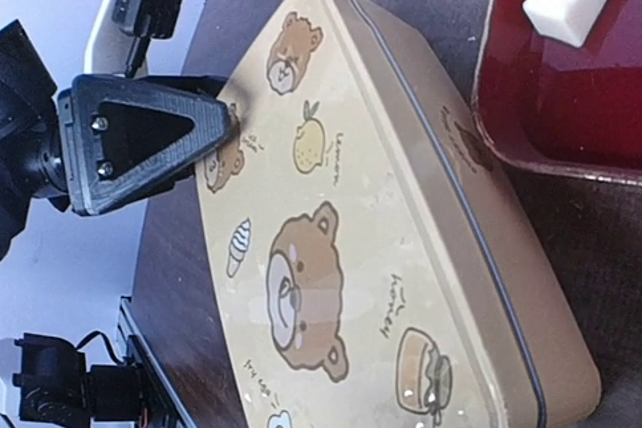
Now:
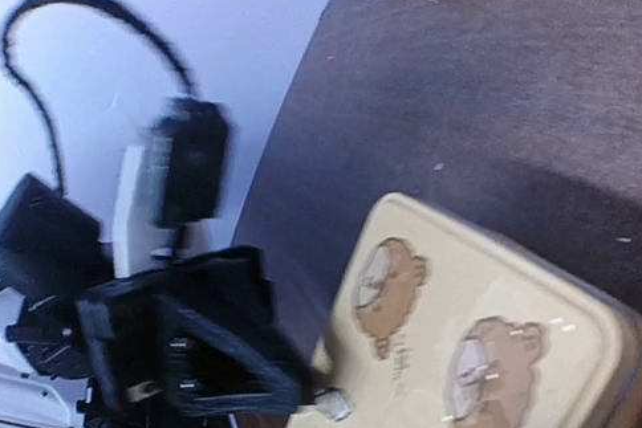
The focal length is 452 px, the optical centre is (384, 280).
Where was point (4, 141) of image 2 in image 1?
out of view
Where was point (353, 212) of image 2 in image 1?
hidden
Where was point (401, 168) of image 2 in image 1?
hidden
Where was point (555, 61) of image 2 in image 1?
out of view
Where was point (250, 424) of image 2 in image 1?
[183, 373]
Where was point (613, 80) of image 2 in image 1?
out of view
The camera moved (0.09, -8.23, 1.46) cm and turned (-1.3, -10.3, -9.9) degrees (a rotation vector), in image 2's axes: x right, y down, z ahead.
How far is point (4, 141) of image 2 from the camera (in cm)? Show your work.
Match in image 1: out of view, so can't triangulate
Depth by eye: about 40.9 cm
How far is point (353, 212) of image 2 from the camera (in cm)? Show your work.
Match in image 1: hidden, so can't triangulate
Depth by eye: about 30.5 cm
